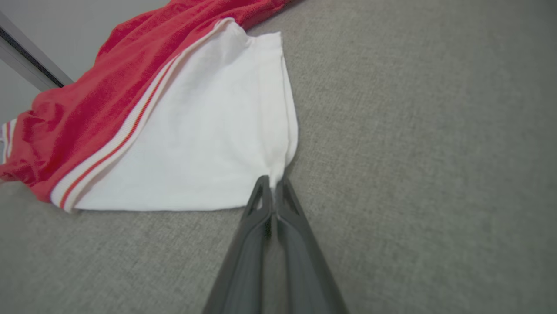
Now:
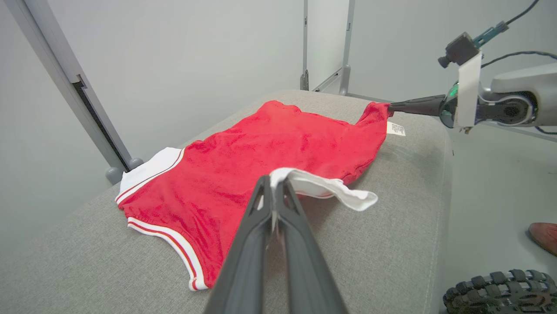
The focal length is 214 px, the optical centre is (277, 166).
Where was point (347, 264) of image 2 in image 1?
[447, 126]
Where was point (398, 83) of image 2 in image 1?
out of view
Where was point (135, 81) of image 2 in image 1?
out of view
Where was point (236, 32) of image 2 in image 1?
out of view
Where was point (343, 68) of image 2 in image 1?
out of view
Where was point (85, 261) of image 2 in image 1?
out of view
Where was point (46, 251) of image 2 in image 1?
out of view
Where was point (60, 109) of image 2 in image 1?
out of view
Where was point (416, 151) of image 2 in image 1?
out of view
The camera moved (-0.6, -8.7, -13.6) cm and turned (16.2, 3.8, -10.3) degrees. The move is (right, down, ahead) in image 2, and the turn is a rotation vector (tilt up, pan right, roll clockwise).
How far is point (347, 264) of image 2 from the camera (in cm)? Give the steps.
Match in image 1: (447, 126)
Lens distortion: small
Corrected for the turn = (447, 126) rotated by (-16.2, -3.8, 10.3) degrees = (425, 216)
Parallax in x = 425 - 347 = 78 px
Pixels from centre = 425 - 277 = 148 px
Depth = (focal length * move right - pixels from centre * move ahead) / parallax = (214 * (-0.6) - 148 * (-13.6)) / 78 = (-128.4 - (-2012.8)) / 78 = 1884.4 / 78 = 24.2 cm
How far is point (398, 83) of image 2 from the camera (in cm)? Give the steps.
Match in image 1: out of view, so can't triangulate
Estimated depth ≈ 105.7 cm
